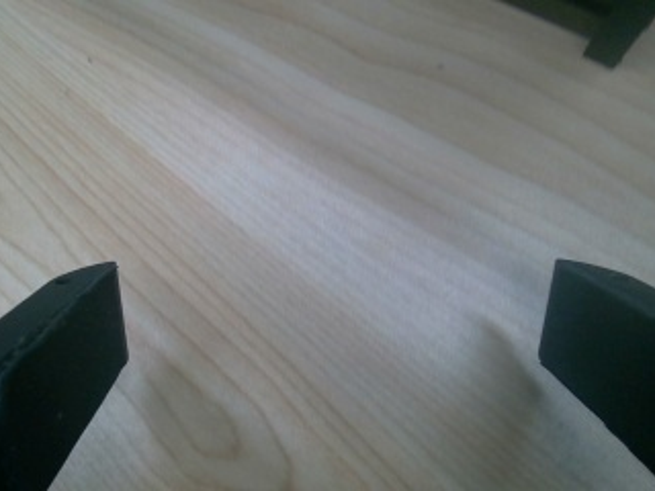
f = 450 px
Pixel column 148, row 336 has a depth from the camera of 12.1 centimeters.
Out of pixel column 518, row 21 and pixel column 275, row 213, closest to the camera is pixel column 275, row 213.
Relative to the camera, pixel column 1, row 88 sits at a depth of 14.6 centimeters.
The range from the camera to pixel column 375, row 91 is 15.1 centimeters.
